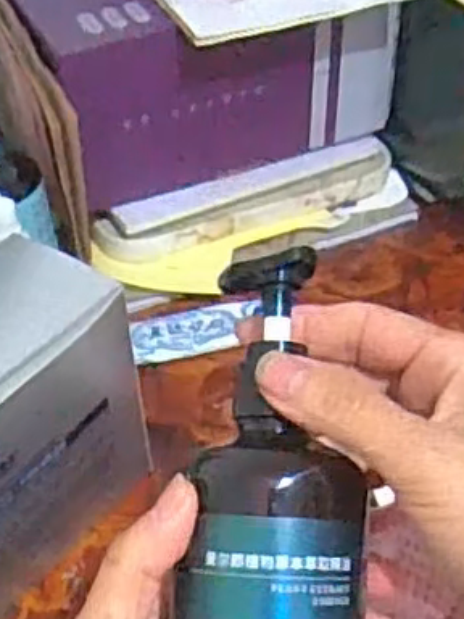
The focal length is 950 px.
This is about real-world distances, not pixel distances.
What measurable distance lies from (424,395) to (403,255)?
12.23 inches

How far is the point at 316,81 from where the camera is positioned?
58.6 centimetres

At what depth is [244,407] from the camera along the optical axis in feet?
0.970

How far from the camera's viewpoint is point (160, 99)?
1.782 feet

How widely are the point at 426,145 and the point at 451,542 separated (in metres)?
0.454

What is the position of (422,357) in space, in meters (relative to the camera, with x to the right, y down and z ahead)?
(0.058, 0.015, 0.292)

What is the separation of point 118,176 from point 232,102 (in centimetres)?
8.0

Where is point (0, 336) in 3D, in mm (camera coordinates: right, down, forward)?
(-91, 11, 372)

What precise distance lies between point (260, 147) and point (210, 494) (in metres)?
0.351

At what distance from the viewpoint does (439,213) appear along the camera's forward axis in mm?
627

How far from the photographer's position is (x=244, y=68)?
1.836 feet

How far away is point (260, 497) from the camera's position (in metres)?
0.280

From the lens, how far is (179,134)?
56.2 cm

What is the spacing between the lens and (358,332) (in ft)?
1.024

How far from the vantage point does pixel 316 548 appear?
279 mm

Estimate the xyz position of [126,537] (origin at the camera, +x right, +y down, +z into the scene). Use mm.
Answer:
(-31, 66, 271)
